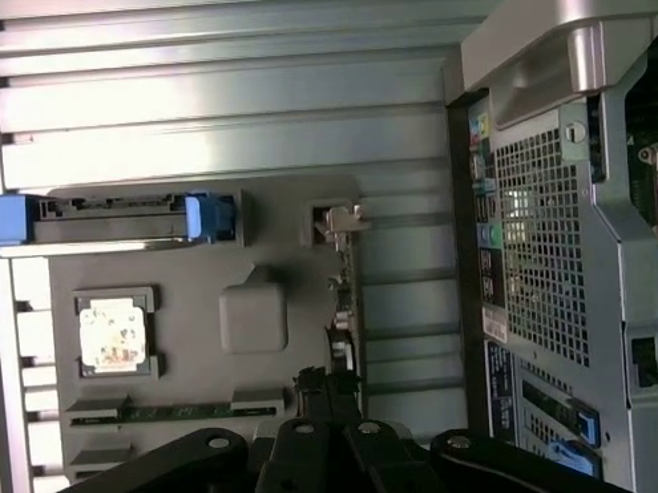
**Question:** Depth estimate for the spot at 201,177, please.
[A] 66cm
[B] 121cm
[C] 37cm
**Answer:** C

**Question:** Tell me if the spot at 476,338 is farther away than the gpu at 338,294.
[A] Yes
[B] No
**Answer:** A

**Question:** Please tell me the depth of the spot at 198,237 as seen from the camera.
[A] 21cm
[B] 29cm
[C] 42cm
[D] 59cm
**Answer:** A

**Question:** Could you estimate how far the spot at 452,233 is from the camera?
[A] 38cm
[B] 21cm
[C] 69cm
[D] 125cm
**Answer:** A

**Question:** Depth to the spot at 185,33, please.
[A] 22cm
[B] 36cm
**Answer:** B

**Question:** camera to the spot at 467,201 distance pls
[A] 36cm
[B] 101cm
[C] 60cm
[D] 22cm
**Answer:** A

**Question:** what is distance of the spot at 141,223 to the camera
[A] 11cm
[B] 83cm
[C] 42cm
[D] 21cm
**Answer:** D

